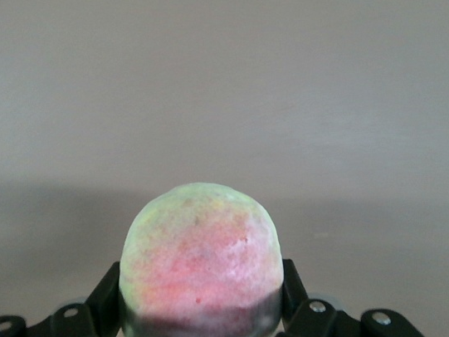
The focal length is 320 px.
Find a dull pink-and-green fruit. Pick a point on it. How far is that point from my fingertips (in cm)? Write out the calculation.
Where the fingertips would meet: pixel (203, 271), depth ≈ 16.4 cm
Dull pink-and-green fruit: pixel (201, 279), depth ≈ 11.8 cm
Forward = object depth − fingertip depth = 11.8 − 16.4 = -4.6 cm
Right of the fingertips ≈ 0.2 cm
Down from the fingertips ≈ -1.4 cm
Straight-line distance = √(forward² + right² + down²) = √((-4.6)² + 0.2² + (-1.4)²) = 4.8 cm
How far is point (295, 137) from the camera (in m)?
0.340
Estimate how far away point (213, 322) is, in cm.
11.5
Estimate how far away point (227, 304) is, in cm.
11.6
